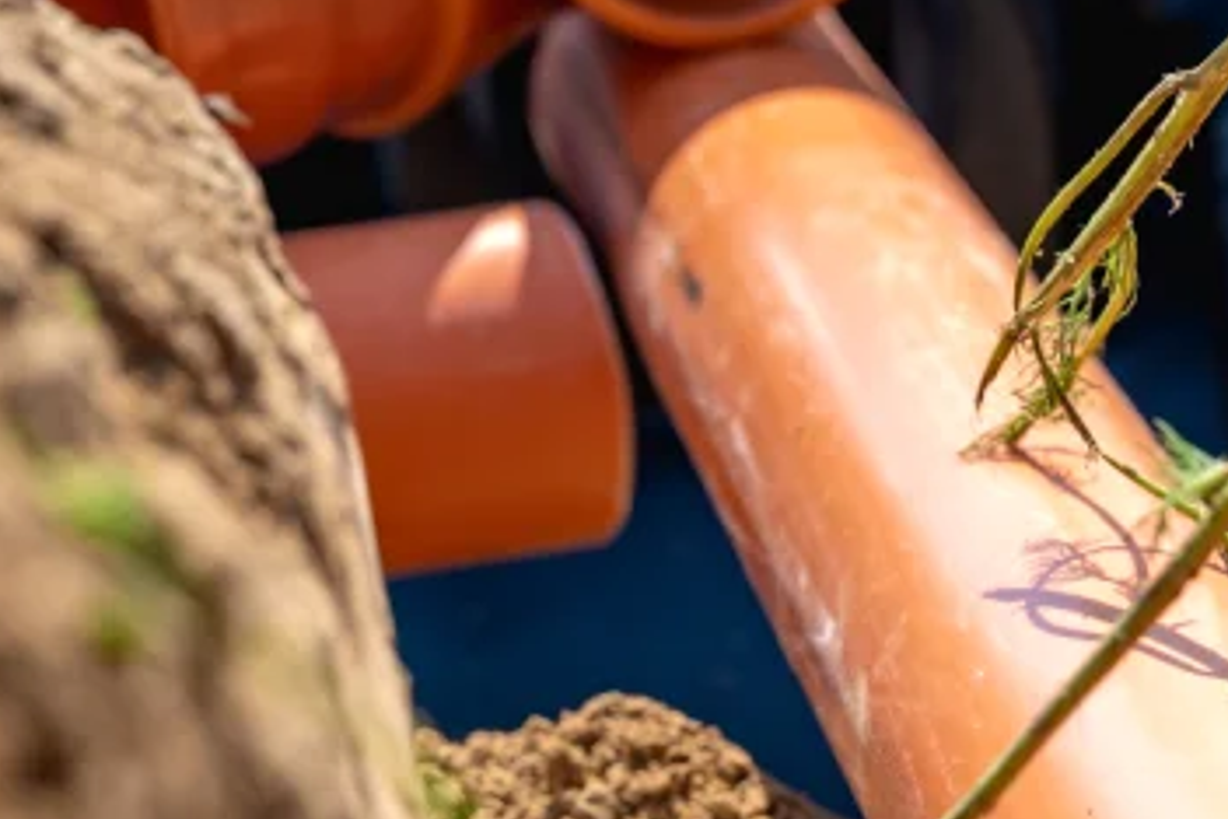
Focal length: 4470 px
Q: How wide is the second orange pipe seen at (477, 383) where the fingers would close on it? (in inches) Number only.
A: 4.3
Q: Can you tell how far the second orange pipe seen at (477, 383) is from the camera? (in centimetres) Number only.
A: 131.4
